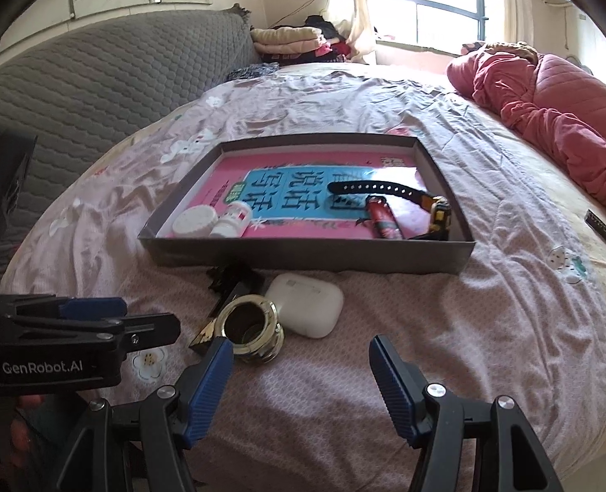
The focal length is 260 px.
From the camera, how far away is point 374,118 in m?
0.487

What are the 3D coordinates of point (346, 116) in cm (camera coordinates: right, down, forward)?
(9.0, -27.5, 48.9)

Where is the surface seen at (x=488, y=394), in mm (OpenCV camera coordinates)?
(121, 91, 112)

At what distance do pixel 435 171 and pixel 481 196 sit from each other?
81 mm

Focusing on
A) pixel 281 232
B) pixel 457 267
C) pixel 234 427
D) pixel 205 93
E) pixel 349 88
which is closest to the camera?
pixel 234 427

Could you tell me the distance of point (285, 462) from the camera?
114 mm

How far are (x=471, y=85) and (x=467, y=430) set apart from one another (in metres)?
1.113

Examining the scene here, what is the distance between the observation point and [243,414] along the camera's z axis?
13.3cm

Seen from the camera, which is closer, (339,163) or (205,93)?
(339,163)

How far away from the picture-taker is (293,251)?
0.649 ft

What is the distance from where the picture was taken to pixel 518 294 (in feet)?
0.533

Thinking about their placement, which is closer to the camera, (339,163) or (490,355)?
(490,355)

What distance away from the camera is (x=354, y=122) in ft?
1.530

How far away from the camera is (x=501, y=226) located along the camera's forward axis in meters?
0.235

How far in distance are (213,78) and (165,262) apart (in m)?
1.319

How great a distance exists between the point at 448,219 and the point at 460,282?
0.050 meters

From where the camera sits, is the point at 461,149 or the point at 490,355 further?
the point at 461,149

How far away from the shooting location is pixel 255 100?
0.669 meters

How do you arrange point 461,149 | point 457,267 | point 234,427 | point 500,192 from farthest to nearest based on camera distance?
point 461,149 > point 500,192 > point 457,267 > point 234,427

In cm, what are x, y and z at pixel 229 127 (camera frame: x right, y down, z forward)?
(-15.9, -26.2, 50.5)

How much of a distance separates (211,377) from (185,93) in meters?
1.268

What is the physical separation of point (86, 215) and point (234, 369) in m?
0.384

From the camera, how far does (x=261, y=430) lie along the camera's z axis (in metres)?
0.126
